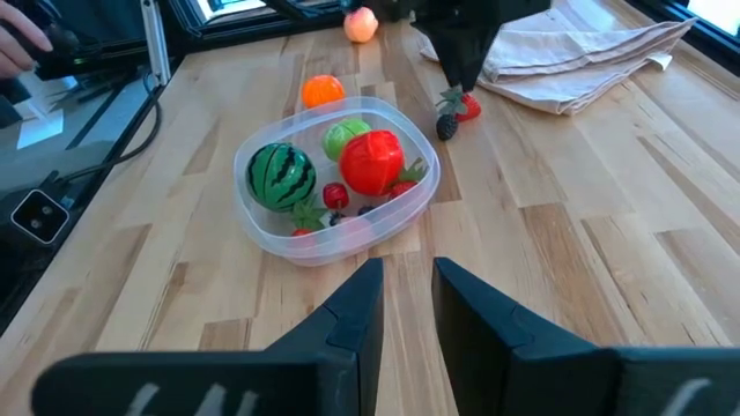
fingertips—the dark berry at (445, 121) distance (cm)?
30.3 cm
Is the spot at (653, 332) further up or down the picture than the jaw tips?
Down
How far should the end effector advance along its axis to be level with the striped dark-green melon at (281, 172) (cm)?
19.9 cm
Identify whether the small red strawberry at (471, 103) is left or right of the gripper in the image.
Right
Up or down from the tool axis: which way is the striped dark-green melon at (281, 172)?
Down
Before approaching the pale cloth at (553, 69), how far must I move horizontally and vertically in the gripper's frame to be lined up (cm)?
19.5 cm right and 5.7 cm up
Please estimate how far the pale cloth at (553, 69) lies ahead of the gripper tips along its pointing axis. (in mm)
376 mm
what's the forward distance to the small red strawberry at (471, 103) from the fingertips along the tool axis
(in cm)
31.5 cm
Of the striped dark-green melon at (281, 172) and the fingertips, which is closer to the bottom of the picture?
The fingertips
